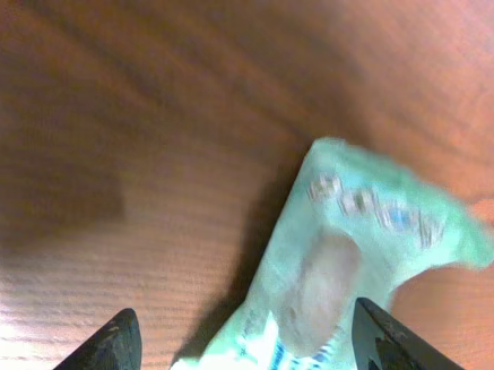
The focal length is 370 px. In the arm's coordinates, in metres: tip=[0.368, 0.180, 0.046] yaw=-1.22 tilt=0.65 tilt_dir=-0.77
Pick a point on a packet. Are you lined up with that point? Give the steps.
Packet: at (371, 226)
Going straight down, the gripper lands at: (153, 273)
Offset right in the image ≈ 0.071 m
Offset up in the image ≈ 0.018 m
Image right, in the arm's axes = (cos(yaw), sin(yaw)) = (cos(-1.22), sin(-1.22)) = (0.344, -0.939)
Image up, in the arm's axes = (-sin(yaw), cos(yaw)) = (0.939, 0.344)
Move = offset right · image right + offset up · image up = 0.071 · (0.344, -0.939) + 0.018 · (0.939, 0.344) = (0.041, -0.060) m
New position = tip + move = (0.368, 0.180) + (0.041, -0.060) = (0.409, 0.120) m
Distance to move = √(0.041² + (-0.060)²) = 0.073 m
Lined up (within 0.02 m)? 0.073 ≥ 0.02, so no
